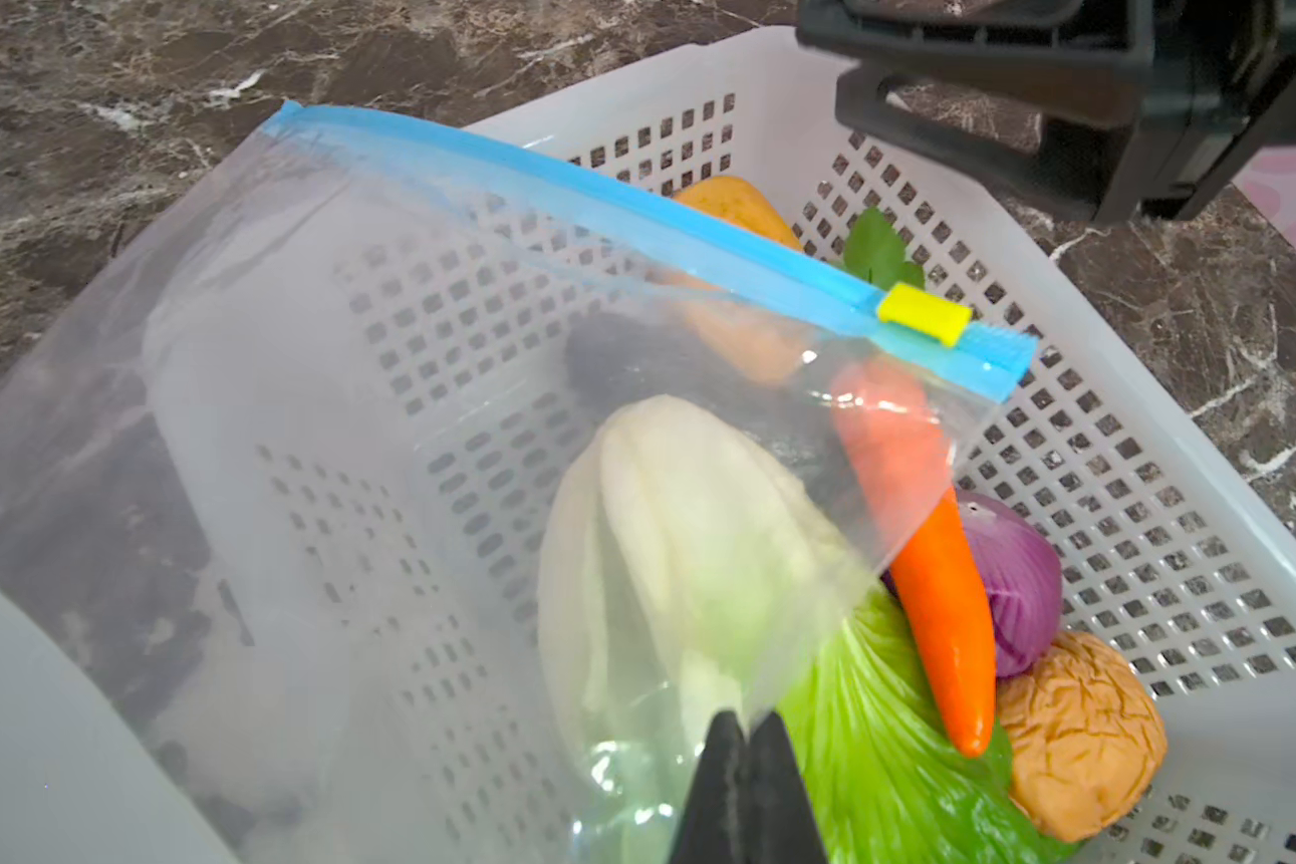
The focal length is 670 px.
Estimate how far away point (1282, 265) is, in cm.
46.3
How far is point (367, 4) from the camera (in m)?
0.374
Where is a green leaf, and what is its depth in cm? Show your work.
Pixel: (877, 262)
Edge pixels: (849, 234), (923, 272)
Size in the image = √((923 − 849)² + (272 − 234)²) = 83 px
Real size ≈ 3.6 cm
Distance from the camera = focal length × real size / size in the image = 670 × 3.6 / 83 = 29.1 cm
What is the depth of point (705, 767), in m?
0.080
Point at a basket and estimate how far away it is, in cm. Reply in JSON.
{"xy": [1292, 848], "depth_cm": 22.5}
